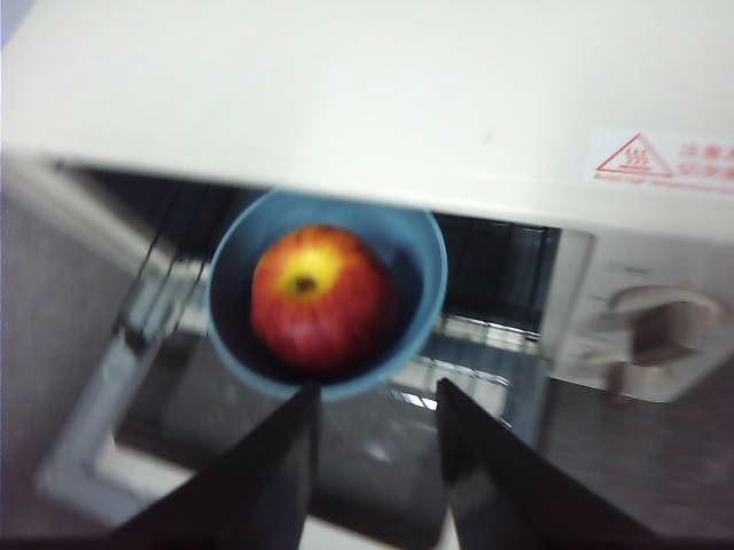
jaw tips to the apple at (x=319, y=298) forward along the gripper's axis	0.11 m.
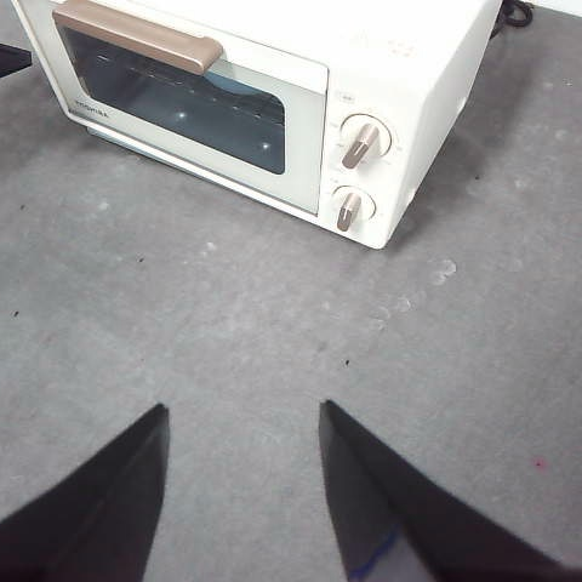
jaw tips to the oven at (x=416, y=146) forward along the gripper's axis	0.28 m.
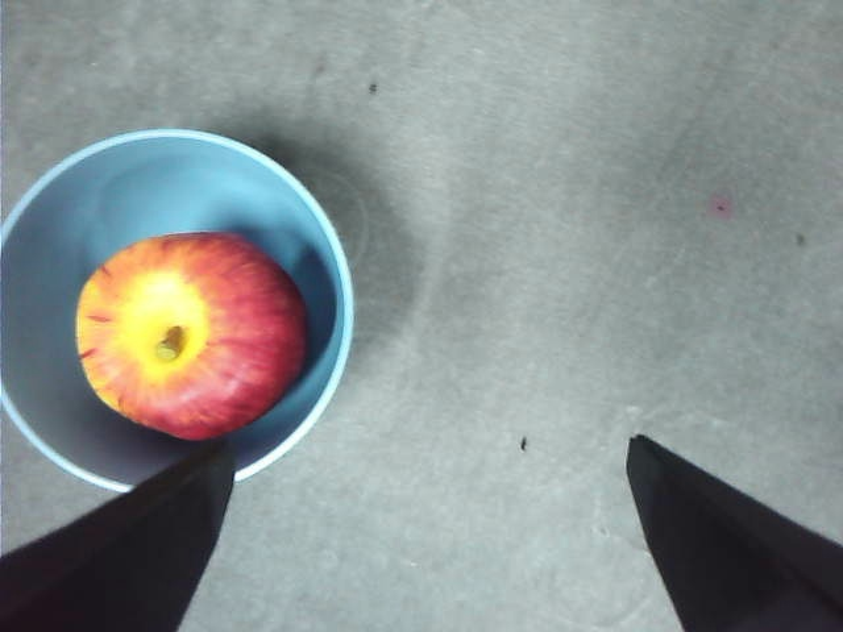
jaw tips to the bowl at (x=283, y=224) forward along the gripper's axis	0.13 m.
